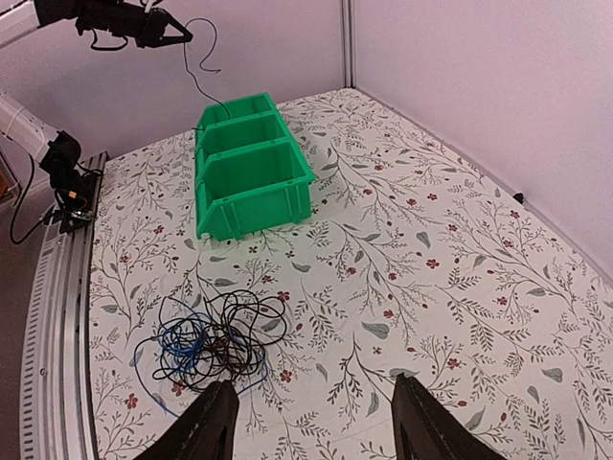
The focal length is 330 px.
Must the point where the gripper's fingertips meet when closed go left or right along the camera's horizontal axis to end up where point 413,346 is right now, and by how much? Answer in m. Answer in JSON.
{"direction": "right", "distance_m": 0.116}

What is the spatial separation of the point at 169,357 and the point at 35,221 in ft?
1.728

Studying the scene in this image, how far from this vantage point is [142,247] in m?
0.479

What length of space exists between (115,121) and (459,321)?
0.867 m

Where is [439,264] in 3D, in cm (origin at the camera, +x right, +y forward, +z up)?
(17.5, 41.1, -4.8)

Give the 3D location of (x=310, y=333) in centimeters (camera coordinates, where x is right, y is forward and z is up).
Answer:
(0.3, 35.7, -12.0)

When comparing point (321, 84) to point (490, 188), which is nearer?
point (490, 188)

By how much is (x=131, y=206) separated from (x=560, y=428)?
73.5 cm

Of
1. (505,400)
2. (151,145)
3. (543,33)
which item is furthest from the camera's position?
(151,145)

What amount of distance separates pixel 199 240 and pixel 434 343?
1.173 ft

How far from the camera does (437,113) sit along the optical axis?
2.128 feet

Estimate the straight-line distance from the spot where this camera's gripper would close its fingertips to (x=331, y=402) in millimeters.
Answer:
240

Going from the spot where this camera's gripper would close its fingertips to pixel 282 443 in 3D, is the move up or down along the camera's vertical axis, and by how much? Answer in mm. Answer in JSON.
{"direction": "down", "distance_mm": 157}

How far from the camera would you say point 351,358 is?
1.085ft

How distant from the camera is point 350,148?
63.1 centimetres

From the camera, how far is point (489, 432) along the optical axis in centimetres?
24.9

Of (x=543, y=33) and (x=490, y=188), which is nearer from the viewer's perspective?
(x=543, y=33)

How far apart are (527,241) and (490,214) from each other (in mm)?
75

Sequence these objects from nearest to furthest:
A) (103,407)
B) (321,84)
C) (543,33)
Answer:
(103,407) → (543,33) → (321,84)

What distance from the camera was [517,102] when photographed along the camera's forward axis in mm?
444

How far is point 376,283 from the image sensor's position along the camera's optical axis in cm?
40.0

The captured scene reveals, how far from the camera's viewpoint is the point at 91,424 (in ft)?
0.903

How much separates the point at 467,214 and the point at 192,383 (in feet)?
1.483

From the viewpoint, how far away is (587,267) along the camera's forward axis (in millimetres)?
368

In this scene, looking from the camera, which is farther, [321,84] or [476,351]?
[321,84]

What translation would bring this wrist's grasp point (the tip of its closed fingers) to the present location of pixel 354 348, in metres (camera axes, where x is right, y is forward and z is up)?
(0.050, 0.246, -0.080)

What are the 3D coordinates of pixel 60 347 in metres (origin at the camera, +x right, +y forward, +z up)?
(-0.348, 0.348, -0.168)
